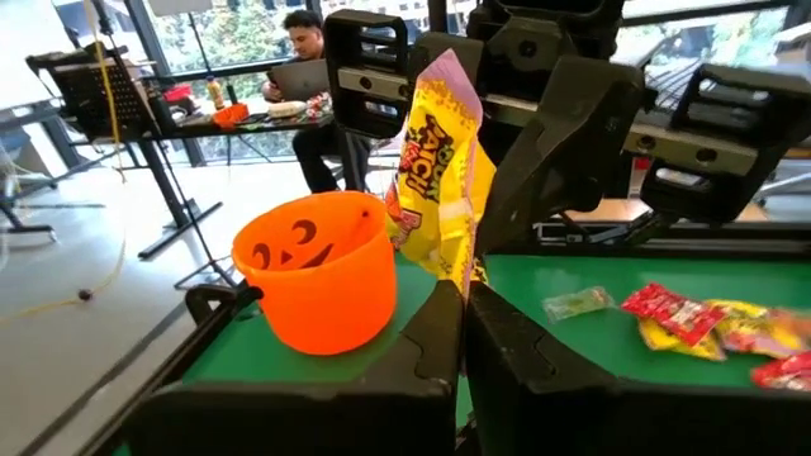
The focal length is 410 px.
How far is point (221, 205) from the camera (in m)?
2.98
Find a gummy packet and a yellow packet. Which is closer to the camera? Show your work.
Gummy packet: at (564, 305), depth ≈ 46.9 cm
Yellow packet: at (440, 185), depth ≈ 10.9 cm
Depths: 10.9 < 46.9
Closer: yellow packet
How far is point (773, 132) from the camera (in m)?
0.14
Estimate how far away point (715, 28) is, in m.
2.70
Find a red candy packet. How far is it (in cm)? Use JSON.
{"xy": [686, 316], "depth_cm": 41.0}
